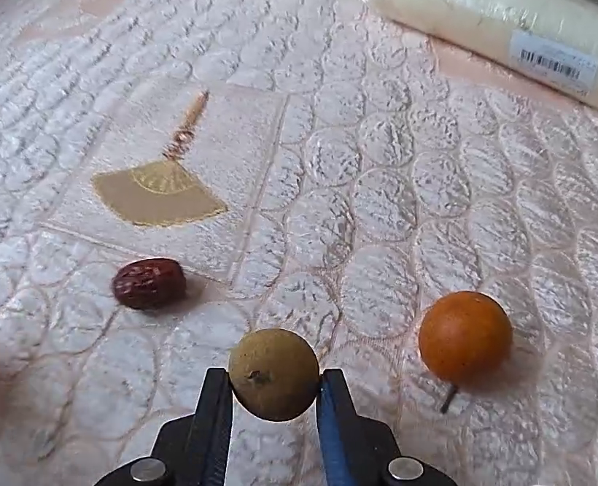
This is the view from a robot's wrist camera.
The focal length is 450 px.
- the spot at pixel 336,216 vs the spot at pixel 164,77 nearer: the spot at pixel 336,216
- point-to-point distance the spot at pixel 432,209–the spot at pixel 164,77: 7.4 in
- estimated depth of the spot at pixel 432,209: 8.0 in
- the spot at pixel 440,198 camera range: 8.1 in
